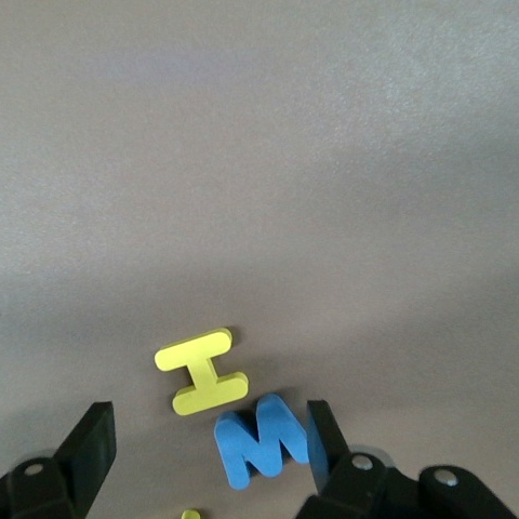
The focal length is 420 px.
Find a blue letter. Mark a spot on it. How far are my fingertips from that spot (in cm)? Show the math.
Where the fingertips would meet: pixel (210, 413), depth: about 16.4 cm
Blue letter: pixel (280, 429), depth: about 17.0 cm
Forward = object depth - fingertip depth = 17.0 - 16.4 = 0.6 cm
Right of the fingertips: about 2.8 cm
Down from the fingertips: about 0.9 cm
Straight-line distance = sqrt(forward^2 + right^2 + down^2) = sqrt(0.6^2 + 2.8^2 + 0.9^2) = 3.0 cm
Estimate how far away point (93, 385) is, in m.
0.180
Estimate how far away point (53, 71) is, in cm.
16.2
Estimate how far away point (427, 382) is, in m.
0.173
